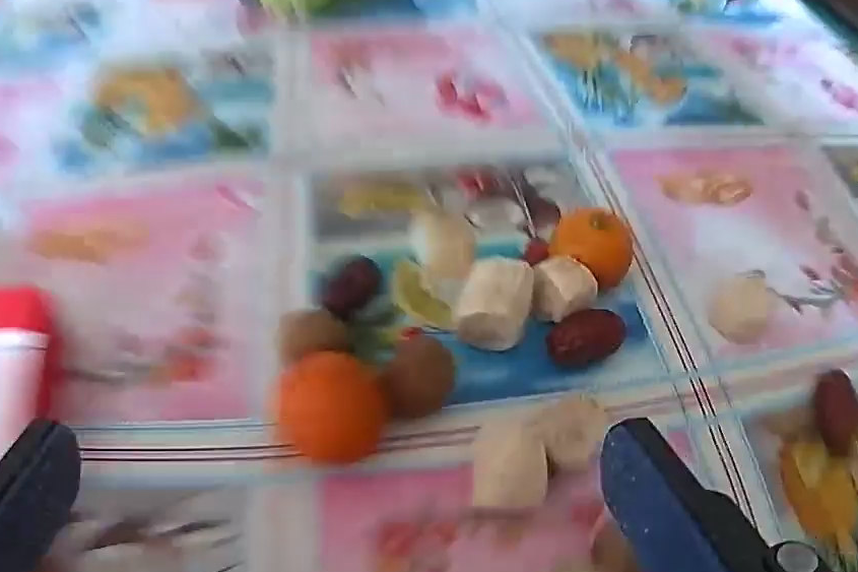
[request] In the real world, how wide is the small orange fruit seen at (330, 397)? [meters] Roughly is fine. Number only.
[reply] 0.03
